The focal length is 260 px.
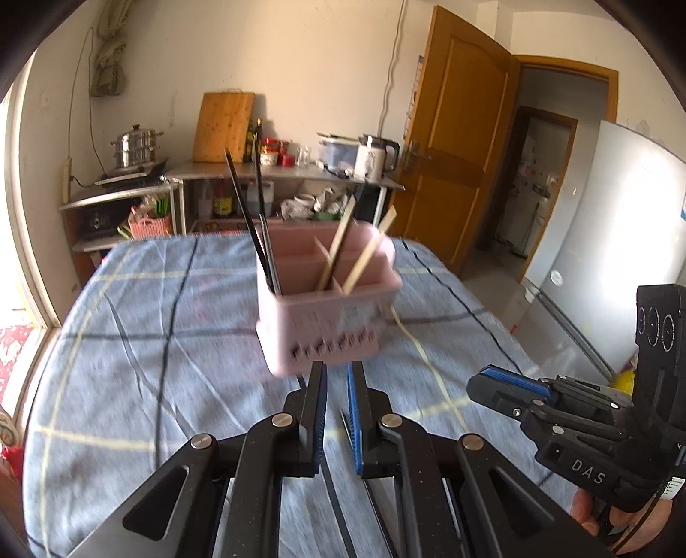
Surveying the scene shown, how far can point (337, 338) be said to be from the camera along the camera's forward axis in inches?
11.52

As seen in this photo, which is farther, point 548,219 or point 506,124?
point 548,219

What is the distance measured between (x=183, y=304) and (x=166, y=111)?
1492 millimetres

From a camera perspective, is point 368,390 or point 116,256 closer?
point 368,390

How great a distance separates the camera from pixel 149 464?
16.2cm

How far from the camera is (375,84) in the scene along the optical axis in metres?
1.236

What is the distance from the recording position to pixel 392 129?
1.465 m

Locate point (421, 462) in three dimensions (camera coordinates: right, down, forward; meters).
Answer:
(0.022, 0.044, 0.059)

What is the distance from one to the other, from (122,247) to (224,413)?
48.0cm

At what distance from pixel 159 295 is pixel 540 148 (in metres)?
4.014

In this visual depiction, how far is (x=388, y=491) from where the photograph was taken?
0.645 ft

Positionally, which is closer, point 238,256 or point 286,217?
point 238,256

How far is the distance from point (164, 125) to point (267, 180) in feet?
2.522

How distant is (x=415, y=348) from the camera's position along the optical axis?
0.355m

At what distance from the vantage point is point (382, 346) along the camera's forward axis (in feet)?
1.152

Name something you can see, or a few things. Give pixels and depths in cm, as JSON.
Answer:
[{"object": "pink utensil holder", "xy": [326, 301], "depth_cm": 24.6}, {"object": "wooden chopstick", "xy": [368, 251], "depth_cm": 24.2}, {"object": "metal shelf", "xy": [279, 172], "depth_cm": 115.5}, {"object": "wooden door", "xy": [455, 142], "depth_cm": 126.3}, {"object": "dark chopstick", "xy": [377, 506], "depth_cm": 18.3}, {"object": "blue plaid tablecloth", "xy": [142, 344], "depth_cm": 26.6}]

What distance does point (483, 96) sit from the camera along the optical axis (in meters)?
1.080

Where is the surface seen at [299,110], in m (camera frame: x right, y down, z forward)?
(-0.239, -1.121, 1.252)
